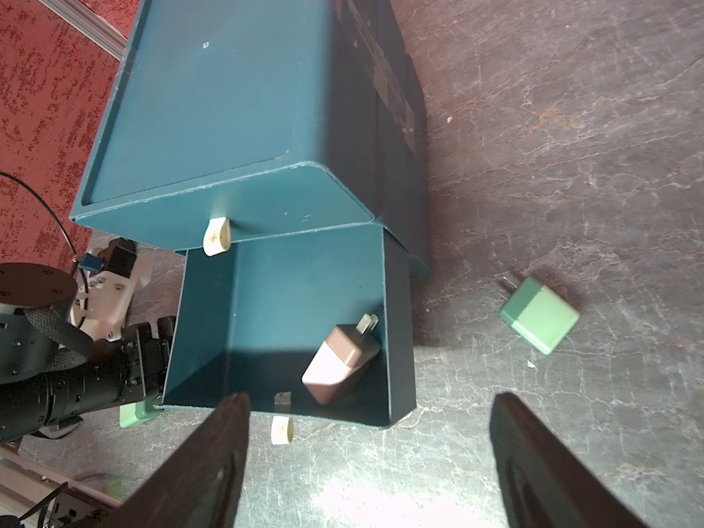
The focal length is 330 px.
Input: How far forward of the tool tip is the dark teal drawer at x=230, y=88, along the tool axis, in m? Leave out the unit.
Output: 0.139
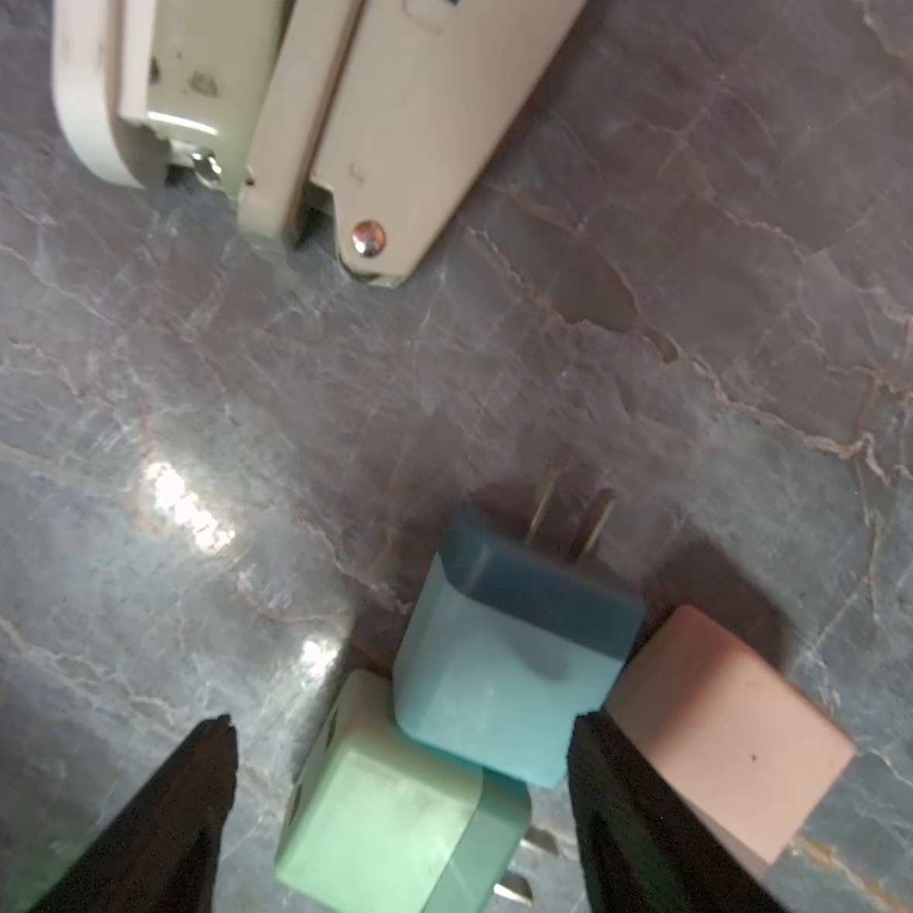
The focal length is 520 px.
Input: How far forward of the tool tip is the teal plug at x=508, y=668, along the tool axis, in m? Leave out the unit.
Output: 0.016
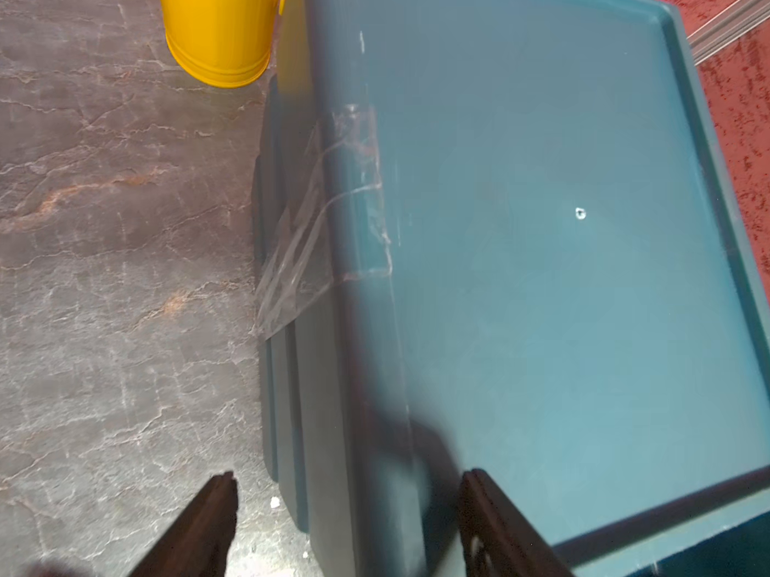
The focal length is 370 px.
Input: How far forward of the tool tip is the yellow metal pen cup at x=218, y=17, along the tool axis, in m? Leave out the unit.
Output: 0.264
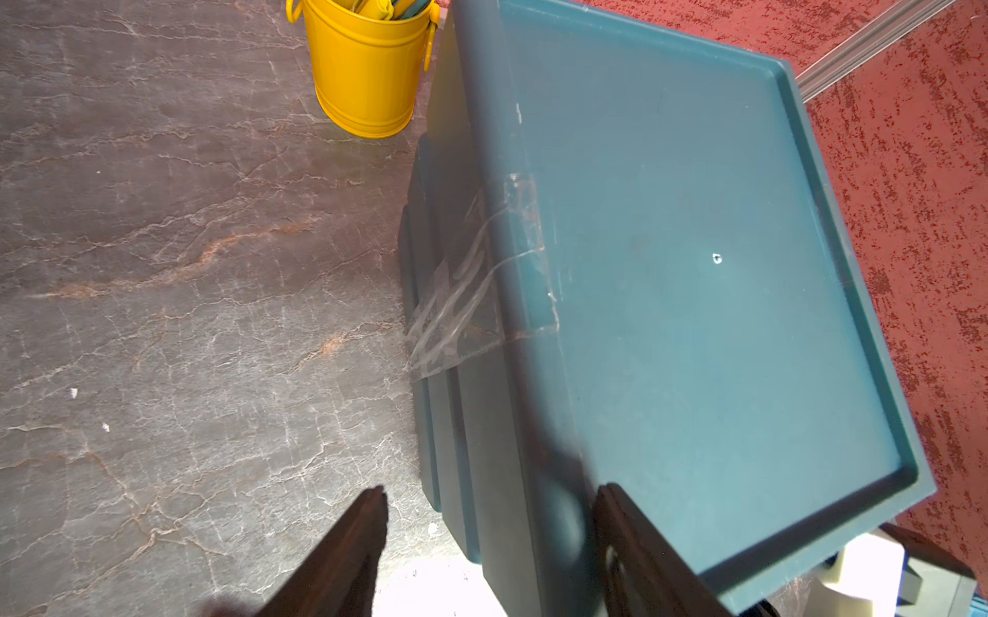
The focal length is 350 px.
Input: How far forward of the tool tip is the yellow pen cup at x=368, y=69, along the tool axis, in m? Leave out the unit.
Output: 0.253
